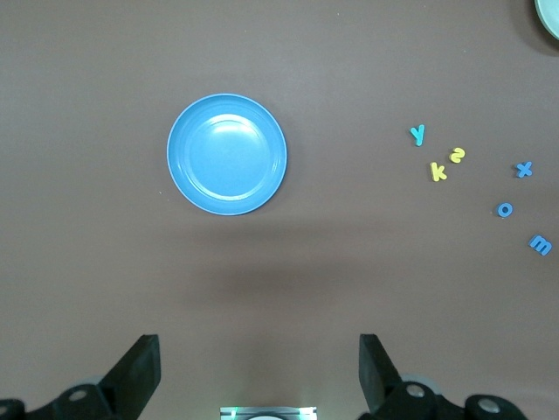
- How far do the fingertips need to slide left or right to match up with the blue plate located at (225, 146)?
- left by 8.5cm
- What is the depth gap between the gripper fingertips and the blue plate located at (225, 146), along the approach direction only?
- about 41.9cm
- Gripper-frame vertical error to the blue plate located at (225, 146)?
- up by 13.9cm
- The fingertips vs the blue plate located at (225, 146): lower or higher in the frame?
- lower
